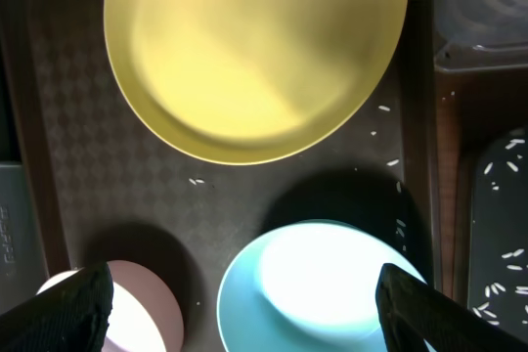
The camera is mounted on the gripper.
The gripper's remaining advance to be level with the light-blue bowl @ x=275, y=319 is 9 centimetres.
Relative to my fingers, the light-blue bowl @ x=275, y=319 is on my right.
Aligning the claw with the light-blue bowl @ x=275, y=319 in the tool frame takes 2 centimetres right and 11 centimetres down.
